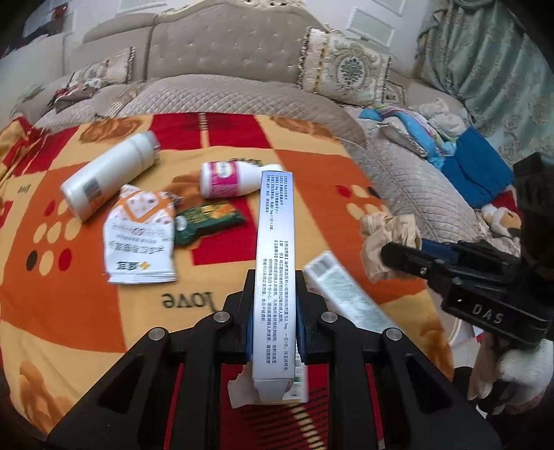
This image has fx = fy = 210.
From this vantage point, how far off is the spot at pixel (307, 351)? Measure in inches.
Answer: 2.6 inches.
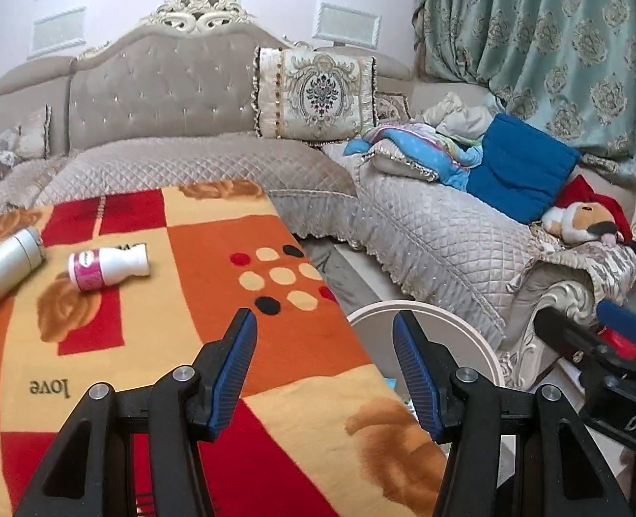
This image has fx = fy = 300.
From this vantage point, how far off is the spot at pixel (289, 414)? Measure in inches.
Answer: 9.1 inches.
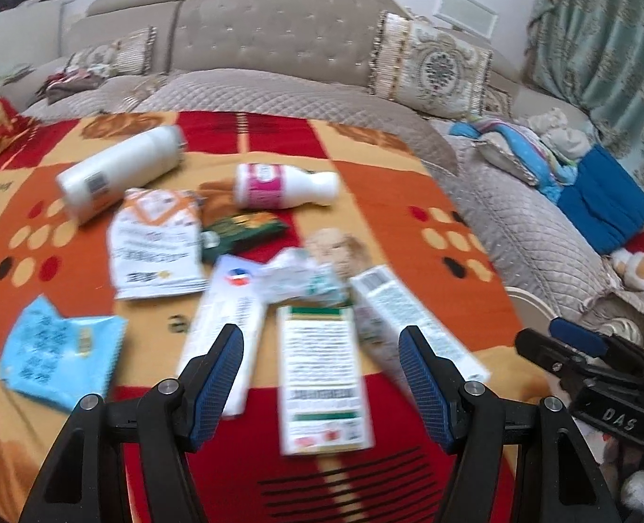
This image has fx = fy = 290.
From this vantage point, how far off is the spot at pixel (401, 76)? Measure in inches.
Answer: 47.6 inches.
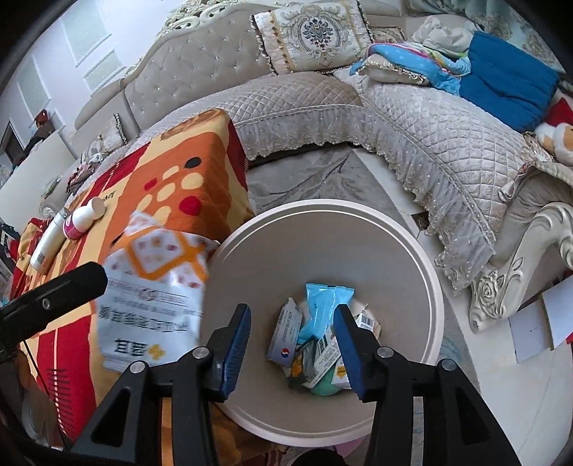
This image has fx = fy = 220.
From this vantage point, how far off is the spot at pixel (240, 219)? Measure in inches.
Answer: 13.4 inches.
